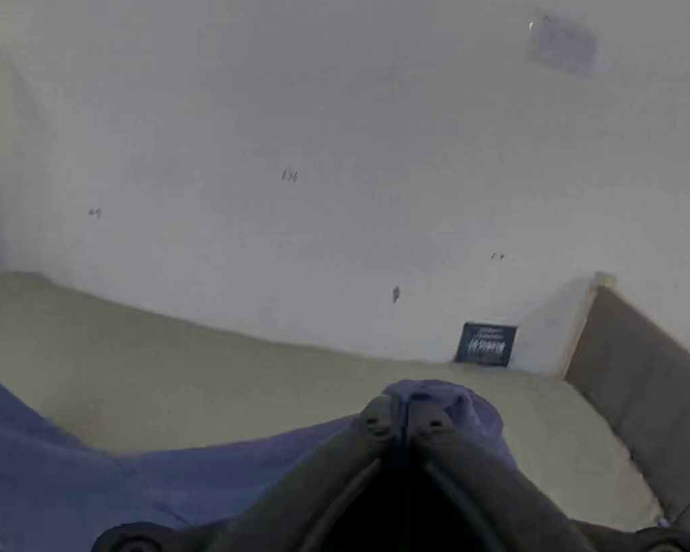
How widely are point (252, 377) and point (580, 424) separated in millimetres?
821

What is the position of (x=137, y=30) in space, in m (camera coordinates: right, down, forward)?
(-0.637, -0.673, 0.859)

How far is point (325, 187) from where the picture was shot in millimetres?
983

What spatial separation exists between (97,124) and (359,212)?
0.856m

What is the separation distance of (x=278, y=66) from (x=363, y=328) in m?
0.762

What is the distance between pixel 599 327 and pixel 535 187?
0.445 metres

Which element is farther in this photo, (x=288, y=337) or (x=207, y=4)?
(x=288, y=337)

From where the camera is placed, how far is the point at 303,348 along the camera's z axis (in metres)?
1.100

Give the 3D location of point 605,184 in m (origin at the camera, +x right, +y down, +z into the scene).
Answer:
(0.752, -0.257, 0.910)

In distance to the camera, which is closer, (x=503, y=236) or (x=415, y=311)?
(x=503, y=236)

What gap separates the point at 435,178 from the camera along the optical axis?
953 millimetres

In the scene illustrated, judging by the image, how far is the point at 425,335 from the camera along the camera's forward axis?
1115 millimetres

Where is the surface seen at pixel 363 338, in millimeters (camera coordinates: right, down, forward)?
(53, 187, 1129)

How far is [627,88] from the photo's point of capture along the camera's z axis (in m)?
0.802

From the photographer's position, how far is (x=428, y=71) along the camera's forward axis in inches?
33.70

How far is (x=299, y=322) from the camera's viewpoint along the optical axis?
1.123 m

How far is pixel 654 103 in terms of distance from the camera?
31.62 inches

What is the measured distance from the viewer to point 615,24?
0.734 meters

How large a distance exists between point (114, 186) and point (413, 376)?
1039 mm

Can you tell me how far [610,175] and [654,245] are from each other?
0.313 metres

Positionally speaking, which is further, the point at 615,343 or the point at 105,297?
the point at 105,297
